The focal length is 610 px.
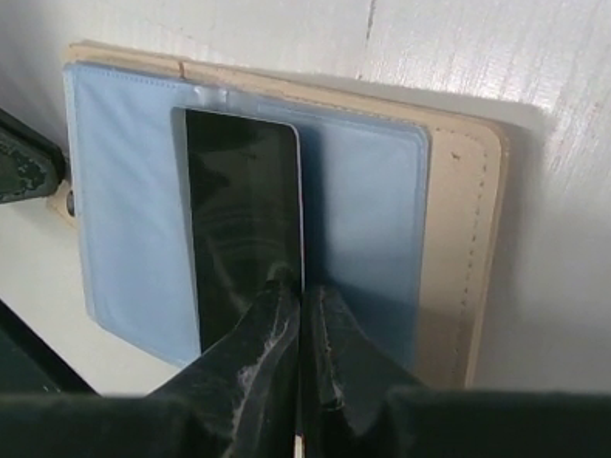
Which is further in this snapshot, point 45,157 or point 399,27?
point 45,157

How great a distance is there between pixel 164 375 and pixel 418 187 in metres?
0.14

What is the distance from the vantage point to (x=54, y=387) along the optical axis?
0.30m

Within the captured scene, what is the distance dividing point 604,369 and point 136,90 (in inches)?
5.55

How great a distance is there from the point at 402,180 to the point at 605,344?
0.174 ft

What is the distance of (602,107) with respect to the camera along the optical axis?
110mm

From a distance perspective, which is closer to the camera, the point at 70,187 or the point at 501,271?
the point at 501,271

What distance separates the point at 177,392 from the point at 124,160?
0.12 m

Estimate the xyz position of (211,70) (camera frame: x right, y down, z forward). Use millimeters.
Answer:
(-26, -44, 169)

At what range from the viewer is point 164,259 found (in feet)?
0.62

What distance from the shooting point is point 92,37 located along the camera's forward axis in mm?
201

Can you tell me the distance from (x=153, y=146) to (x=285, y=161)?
0.172 feet

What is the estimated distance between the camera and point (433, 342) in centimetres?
14.0

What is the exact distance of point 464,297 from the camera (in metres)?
0.13

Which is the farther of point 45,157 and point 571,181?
point 45,157

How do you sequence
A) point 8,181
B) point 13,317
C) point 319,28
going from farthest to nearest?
1. point 13,317
2. point 8,181
3. point 319,28

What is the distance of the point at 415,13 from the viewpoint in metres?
0.13

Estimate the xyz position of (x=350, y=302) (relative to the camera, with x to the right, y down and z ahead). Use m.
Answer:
(0.011, 0.018, 0.150)

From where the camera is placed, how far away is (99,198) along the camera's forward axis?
0.20 meters

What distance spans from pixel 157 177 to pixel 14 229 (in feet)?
0.43

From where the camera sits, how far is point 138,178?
186mm

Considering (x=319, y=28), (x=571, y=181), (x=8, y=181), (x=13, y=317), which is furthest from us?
(x=13, y=317)

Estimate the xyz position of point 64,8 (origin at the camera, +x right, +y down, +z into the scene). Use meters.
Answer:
(-0.083, -0.075, 0.207)
